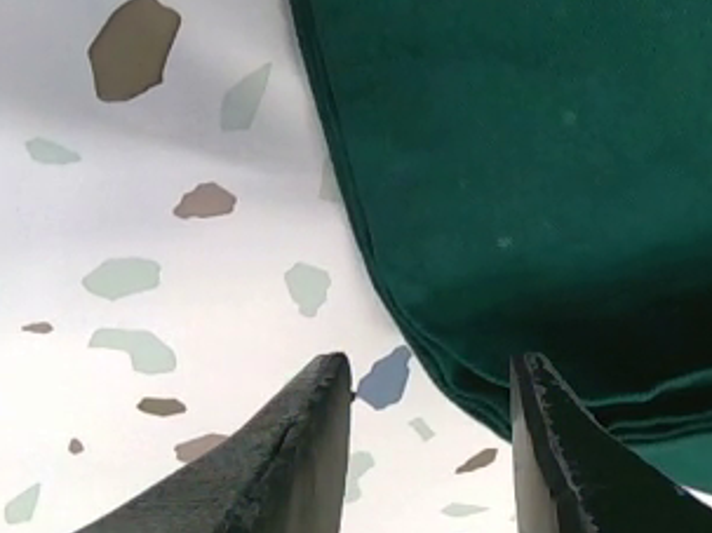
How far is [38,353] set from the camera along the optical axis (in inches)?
7.64

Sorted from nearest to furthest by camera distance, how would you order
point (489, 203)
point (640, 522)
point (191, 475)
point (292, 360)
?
point (640, 522) → point (191, 475) → point (489, 203) → point (292, 360)

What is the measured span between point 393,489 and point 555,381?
0.14m

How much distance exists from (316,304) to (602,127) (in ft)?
0.23

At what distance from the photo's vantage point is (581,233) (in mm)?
199

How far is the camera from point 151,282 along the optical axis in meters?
0.19

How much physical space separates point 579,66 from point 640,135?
2.4cm

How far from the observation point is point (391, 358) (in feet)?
0.71

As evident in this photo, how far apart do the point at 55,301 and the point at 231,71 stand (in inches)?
2.37

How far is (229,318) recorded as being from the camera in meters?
0.20

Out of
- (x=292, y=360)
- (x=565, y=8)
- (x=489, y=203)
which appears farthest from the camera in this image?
(x=292, y=360)

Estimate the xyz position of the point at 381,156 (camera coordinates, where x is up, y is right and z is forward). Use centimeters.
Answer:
(2.1, 0.5, 17.5)

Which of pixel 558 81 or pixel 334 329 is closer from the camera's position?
pixel 558 81

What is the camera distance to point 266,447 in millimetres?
106

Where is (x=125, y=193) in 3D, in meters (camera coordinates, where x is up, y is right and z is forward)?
(0.013, -0.041, 0.171)

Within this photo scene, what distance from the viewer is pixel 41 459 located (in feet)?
0.71

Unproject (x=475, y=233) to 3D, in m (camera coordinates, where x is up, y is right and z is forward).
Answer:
(0.007, 0.026, 0.193)

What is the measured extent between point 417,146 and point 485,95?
0.02m

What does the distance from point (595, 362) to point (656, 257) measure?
3.6cm

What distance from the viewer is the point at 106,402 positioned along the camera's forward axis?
0.21 metres

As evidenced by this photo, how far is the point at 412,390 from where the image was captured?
0.23m

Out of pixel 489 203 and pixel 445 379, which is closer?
pixel 489 203

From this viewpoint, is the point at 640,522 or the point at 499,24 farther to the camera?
the point at 499,24
